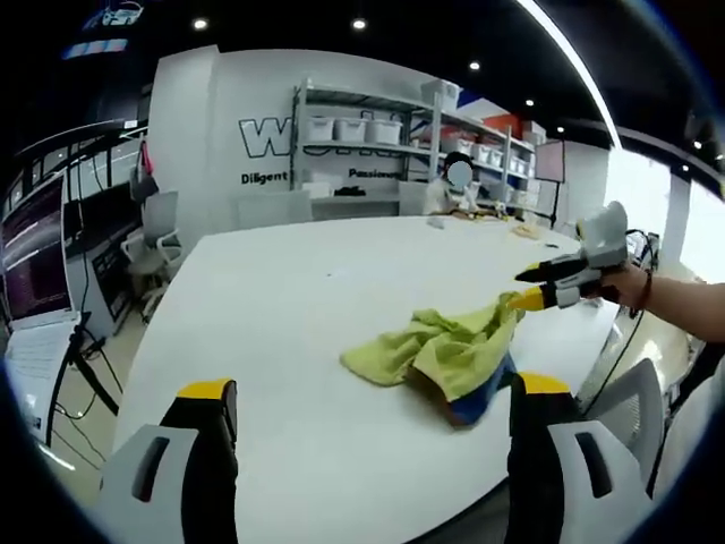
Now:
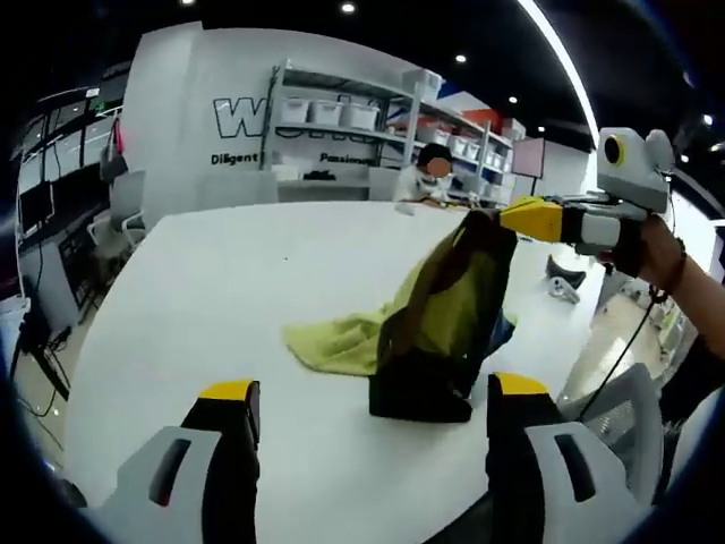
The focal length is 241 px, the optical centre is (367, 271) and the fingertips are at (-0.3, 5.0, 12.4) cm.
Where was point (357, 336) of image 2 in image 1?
[413, 347]
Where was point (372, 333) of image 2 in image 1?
[423, 343]
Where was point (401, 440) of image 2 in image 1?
[436, 439]
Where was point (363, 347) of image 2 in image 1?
[415, 357]
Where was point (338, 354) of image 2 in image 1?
[394, 366]
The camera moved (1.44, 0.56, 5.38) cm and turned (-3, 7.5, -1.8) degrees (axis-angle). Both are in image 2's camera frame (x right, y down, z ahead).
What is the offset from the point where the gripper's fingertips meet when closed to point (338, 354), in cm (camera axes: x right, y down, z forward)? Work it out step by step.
In image 1: (394, 366)
Lens distortion: too large to triangulate
Depth ≈ 31.9 cm
Right of the camera ≈ -4.1 cm
Down from the camera ≈ 11.5 cm
Offset = (right, down, depth) − fingertips = (-4.1, 11.5, 31.9) − (-0.3, 5.0, 12.4) = (-3.8, 6.5, 19.5) cm
Would the fingertips close on that exact spot? no
